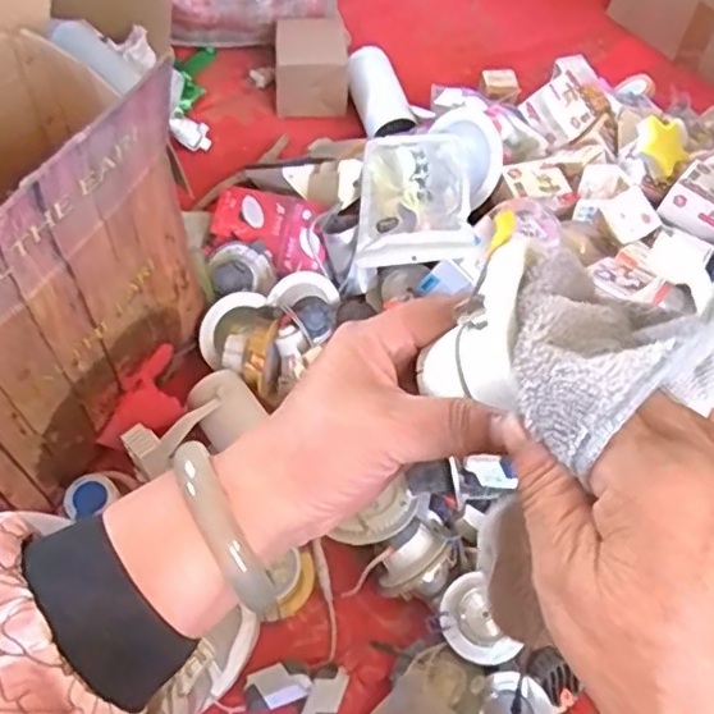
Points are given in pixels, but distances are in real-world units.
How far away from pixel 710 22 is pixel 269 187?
0.827m

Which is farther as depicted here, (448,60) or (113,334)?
(448,60)

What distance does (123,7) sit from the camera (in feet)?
3.385

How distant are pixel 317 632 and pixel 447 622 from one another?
142mm

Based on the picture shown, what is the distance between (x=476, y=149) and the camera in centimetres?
97.6

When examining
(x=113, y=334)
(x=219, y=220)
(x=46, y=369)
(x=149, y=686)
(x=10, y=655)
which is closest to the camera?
(x=10, y=655)

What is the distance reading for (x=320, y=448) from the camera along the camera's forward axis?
0.274 meters

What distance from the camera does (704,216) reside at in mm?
907

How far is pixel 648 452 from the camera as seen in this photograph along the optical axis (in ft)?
0.697

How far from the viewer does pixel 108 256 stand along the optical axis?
64.1 cm

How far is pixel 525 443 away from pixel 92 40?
40.94 inches

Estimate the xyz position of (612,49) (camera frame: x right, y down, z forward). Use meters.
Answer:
(0.461, -0.556, 1.326)

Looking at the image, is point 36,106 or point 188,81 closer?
point 36,106

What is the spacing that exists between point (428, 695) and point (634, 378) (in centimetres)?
59.6

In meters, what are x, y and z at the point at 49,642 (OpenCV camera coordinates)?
(-0.107, 0.100, 0.255)

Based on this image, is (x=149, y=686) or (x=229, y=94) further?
(x=229, y=94)

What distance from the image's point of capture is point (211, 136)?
1.117 meters

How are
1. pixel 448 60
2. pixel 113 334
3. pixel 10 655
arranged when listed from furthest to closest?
pixel 448 60 > pixel 113 334 > pixel 10 655

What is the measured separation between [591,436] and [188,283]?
26.06 inches

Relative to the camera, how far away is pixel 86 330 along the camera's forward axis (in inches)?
26.10

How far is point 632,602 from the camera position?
0.649 feet

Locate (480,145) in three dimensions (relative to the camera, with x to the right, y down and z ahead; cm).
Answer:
(16.4, -28.1, 97.4)

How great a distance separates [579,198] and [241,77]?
617 millimetres
